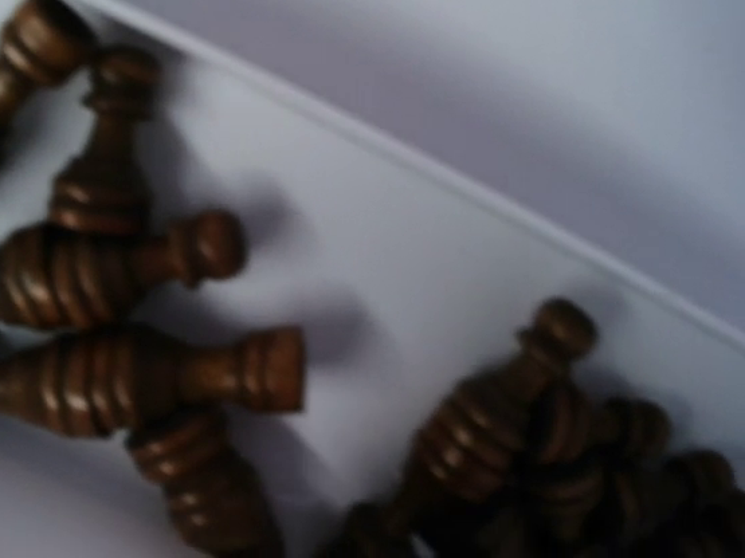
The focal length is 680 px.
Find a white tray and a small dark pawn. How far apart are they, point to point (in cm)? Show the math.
White tray: pixel (410, 270), depth ~ 11.0 cm
Small dark pawn: pixel (102, 196), depth ~ 9.6 cm
Gap in the image plane ~ 4.7 cm
Depth gap = 11.0 - 9.6 = 1.4 cm
Total distance = sqrt(gap in the image plane**2 + depth gap**2) = sqrt(4.7**2 + 1.4**2) = 4.9 cm
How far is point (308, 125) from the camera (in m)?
0.107
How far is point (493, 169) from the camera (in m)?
0.108
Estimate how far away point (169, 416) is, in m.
0.101
